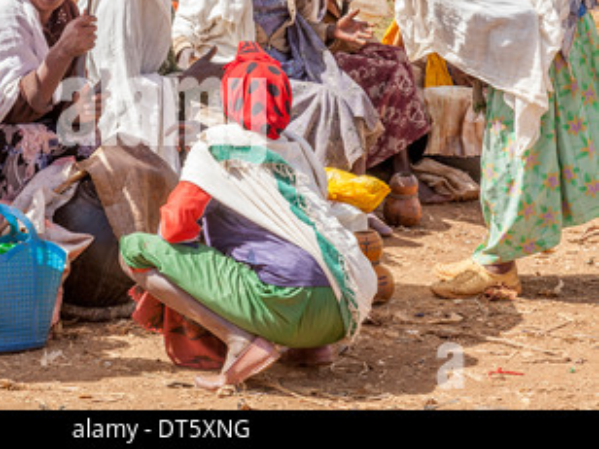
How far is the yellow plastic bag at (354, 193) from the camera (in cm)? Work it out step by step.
Edge pixels: (325, 171), (389, 192)
True span ≈ 36.0 cm
Span in the image = √((389 - 325)² + (192 - 171)²) = 67 px
Focal length ≈ 2480 px
Distance from the camera = focal length · true span / span in the image = 2480 · 36.0 / 67 = 1332.5 cm
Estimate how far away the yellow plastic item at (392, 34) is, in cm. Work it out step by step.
Edge pixels: (392, 20), (392, 45)
True span ≈ 18.3 cm
Span in the image = 45 - 20 = 25 px
Distance from the camera = focal length · true span / span in the image = 2480 · 18.3 / 25 = 1815.4 cm
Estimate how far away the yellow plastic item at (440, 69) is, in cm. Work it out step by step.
Edge pixels: (435, 54), (435, 87)
True span ≈ 23.5 cm
Span in the image = 87 - 54 = 33 px
Distance from the camera = focal length · true span / span in the image = 2480 · 23.5 / 33 = 1766.1 cm
